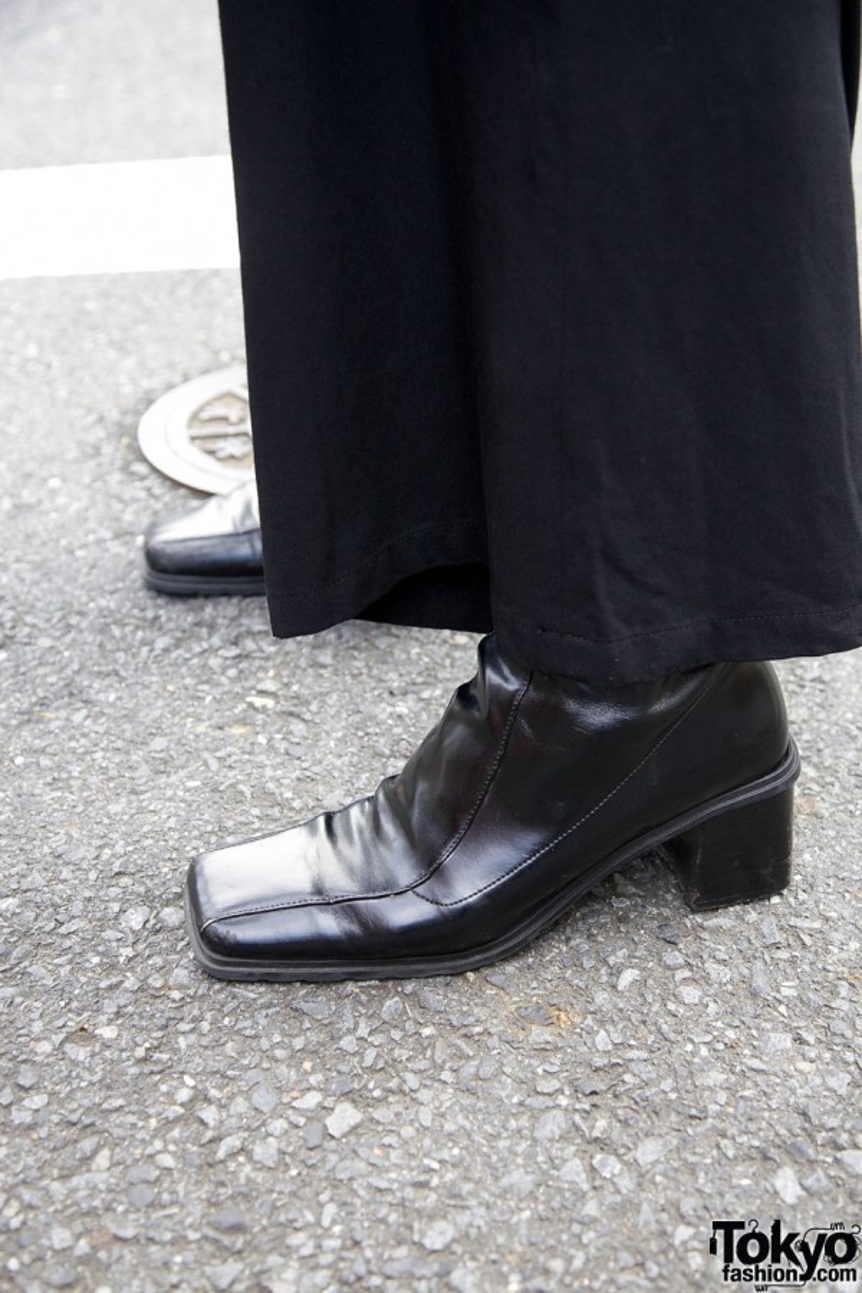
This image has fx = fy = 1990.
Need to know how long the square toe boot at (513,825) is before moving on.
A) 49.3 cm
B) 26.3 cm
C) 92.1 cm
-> B) 26.3 cm
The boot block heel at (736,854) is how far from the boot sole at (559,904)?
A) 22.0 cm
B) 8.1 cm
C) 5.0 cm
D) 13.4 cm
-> B) 8.1 cm
